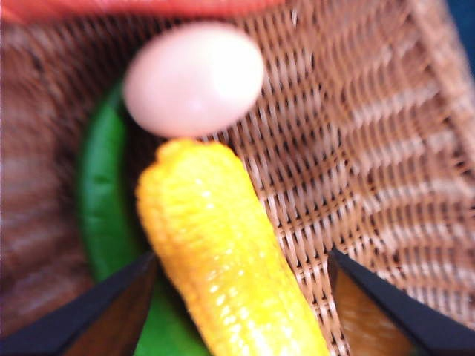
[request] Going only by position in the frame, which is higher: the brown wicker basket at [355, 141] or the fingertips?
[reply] the brown wicker basket at [355, 141]
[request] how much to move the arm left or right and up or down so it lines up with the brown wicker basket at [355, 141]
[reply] right 2.4in, up 1.0in
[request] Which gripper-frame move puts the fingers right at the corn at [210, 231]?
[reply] left 0.5in, up 0.3in, forward 0.3in
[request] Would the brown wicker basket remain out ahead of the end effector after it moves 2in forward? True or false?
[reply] true
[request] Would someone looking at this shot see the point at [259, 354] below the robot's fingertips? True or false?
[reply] true
